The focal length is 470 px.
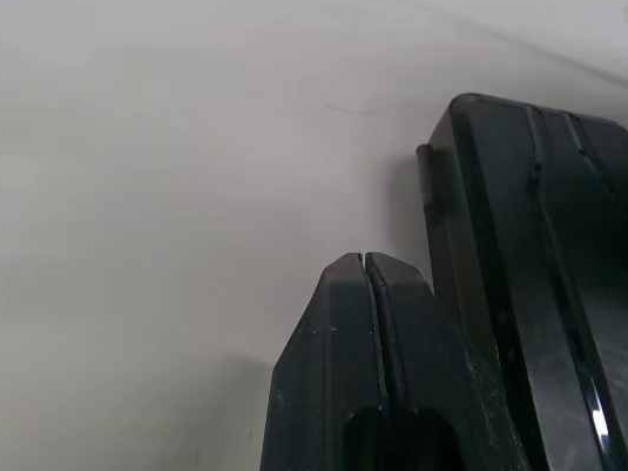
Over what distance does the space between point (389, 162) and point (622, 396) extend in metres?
0.100

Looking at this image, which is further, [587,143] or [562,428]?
[587,143]

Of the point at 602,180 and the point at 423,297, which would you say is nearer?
the point at 423,297

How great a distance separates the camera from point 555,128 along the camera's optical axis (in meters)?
0.157

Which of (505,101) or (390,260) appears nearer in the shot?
(390,260)

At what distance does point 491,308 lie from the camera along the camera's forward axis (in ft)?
0.367

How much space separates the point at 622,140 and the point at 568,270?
76 mm

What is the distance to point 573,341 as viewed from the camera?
4.27 inches

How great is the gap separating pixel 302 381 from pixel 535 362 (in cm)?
6.7

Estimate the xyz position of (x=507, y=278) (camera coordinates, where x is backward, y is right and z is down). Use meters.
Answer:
(-0.114, 0.048, 0.011)

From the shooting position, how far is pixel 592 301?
11.6 centimetres

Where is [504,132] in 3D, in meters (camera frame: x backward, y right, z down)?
(-0.149, 0.061, -0.033)

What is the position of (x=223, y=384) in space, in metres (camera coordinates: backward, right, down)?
(-0.110, -0.021, 0.035)

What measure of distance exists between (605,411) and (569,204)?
0.199ft

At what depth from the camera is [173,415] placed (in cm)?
10.5

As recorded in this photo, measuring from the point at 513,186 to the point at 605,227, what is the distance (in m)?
0.029

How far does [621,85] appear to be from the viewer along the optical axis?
24.1 centimetres

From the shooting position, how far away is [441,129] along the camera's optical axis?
15.4 centimetres

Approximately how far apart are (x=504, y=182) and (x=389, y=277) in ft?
0.248

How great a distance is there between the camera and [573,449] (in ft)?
0.308

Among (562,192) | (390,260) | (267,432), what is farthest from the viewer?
(562,192)

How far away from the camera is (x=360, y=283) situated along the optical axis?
7.5cm

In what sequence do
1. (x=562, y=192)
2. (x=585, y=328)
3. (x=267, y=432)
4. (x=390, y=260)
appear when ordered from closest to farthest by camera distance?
(x=267, y=432)
(x=390, y=260)
(x=585, y=328)
(x=562, y=192)
